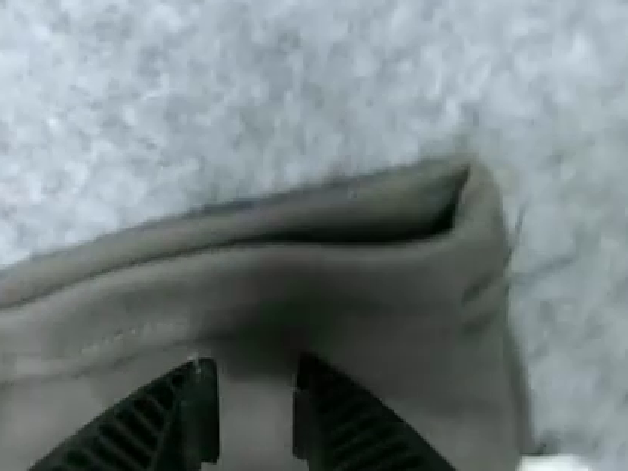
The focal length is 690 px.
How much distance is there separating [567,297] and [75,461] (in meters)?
0.09

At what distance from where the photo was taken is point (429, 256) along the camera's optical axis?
0.11 metres

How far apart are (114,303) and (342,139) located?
4.6 centimetres

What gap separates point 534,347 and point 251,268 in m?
0.06

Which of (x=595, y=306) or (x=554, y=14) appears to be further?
(x=595, y=306)

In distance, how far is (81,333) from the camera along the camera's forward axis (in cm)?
11.5

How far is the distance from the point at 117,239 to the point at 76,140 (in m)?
0.02

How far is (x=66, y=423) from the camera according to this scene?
0.398 feet

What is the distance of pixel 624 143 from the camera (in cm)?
10.9

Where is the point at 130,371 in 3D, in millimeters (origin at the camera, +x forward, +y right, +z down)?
(119, -33, 24)

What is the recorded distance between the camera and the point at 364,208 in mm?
108

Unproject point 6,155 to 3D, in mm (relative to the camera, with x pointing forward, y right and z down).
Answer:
(104, -47, -12)

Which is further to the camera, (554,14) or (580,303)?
(580,303)

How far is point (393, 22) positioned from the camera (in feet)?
0.32

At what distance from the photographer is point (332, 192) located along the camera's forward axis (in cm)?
10.9

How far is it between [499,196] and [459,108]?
1.6 cm

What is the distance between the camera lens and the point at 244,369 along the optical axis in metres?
0.12

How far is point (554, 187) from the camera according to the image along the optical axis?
0.371 feet

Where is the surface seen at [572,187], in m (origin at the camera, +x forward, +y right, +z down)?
(0.113, 0.040, -0.007)
